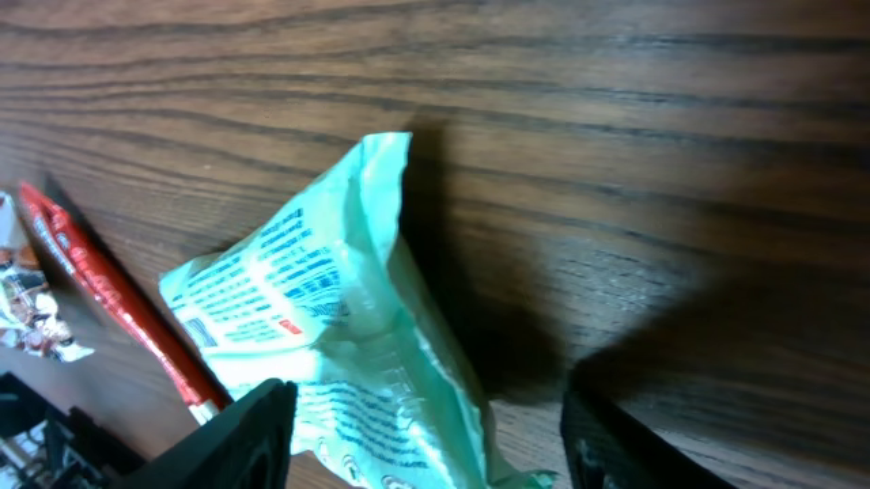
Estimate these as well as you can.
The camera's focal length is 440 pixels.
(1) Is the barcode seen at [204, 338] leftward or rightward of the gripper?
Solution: left
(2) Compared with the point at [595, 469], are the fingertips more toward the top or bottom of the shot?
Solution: top
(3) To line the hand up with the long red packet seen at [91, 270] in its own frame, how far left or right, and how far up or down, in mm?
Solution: left 151 millimeters, down 21 millimeters
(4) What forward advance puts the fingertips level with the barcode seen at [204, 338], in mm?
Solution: 46 millimeters
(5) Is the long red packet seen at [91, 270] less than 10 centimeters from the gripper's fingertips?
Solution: no
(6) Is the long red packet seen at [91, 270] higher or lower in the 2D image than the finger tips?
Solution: higher
